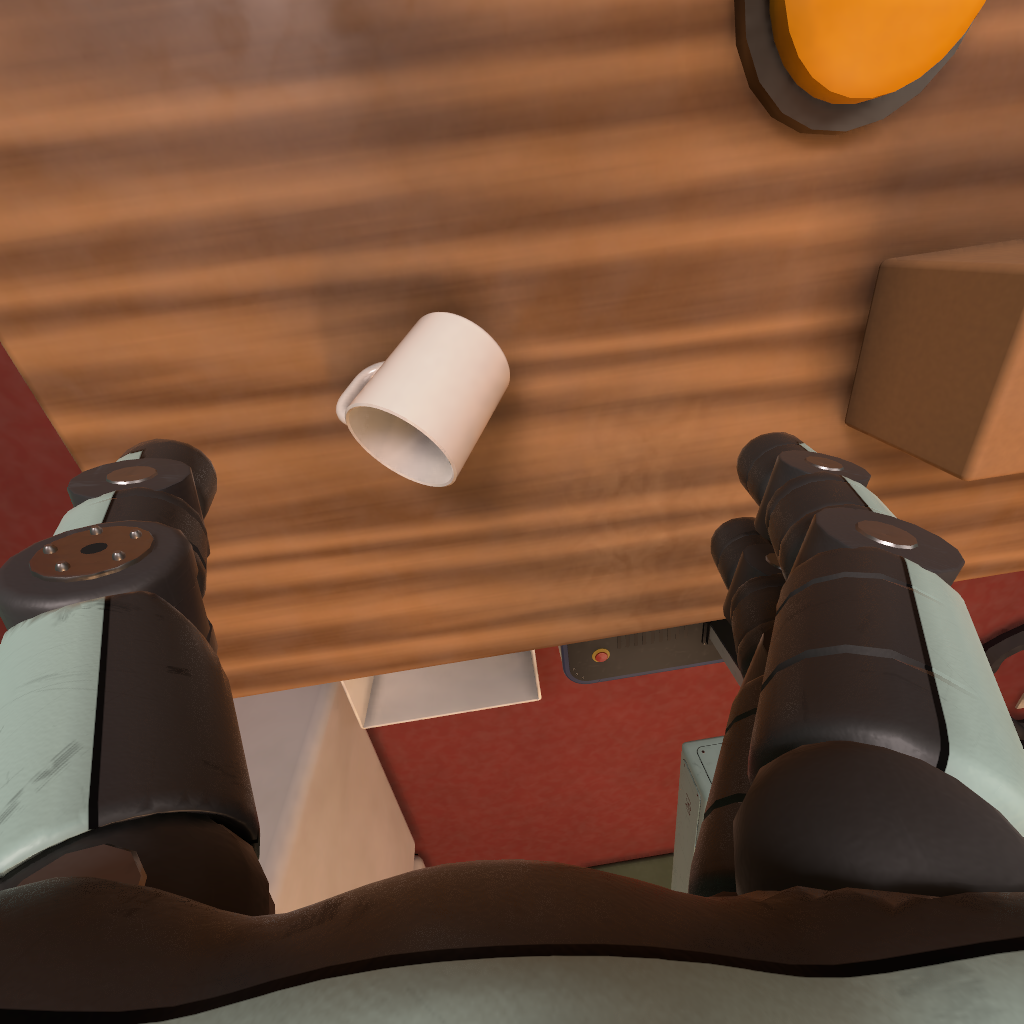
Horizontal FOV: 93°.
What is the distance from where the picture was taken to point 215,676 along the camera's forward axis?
0.239ft

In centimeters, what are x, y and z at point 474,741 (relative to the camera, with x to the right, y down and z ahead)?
(-14.0, 85.4, 179.5)

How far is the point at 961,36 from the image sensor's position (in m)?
0.28

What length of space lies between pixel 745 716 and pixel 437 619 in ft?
1.37

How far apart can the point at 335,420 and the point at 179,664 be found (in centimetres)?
33.9

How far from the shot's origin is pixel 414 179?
1.016 ft

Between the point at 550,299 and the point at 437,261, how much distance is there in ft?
0.28

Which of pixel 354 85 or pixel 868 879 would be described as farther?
pixel 354 85

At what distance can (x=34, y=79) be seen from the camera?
0.891ft

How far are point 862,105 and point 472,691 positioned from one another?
141.2 cm

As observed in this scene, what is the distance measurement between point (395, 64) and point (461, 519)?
0.31 metres

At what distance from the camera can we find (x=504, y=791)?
6.450 feet

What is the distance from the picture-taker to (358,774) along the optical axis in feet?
5.03

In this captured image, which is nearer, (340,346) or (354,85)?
(354,85)

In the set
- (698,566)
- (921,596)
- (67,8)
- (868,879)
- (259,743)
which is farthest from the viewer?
(259,743)

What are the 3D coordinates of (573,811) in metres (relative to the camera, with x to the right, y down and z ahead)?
(0.266, 1.294, 2.083)

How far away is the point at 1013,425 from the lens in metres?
0.30

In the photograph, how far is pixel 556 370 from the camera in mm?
377

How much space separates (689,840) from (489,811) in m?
1.63

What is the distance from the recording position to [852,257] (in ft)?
1.17

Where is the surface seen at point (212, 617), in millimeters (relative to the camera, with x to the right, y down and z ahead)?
(-287, 101, 462)

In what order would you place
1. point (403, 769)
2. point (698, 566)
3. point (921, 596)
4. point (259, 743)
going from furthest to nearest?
point (403, 769) > point (259, 743) > point (698, 566) > point (921, 596)
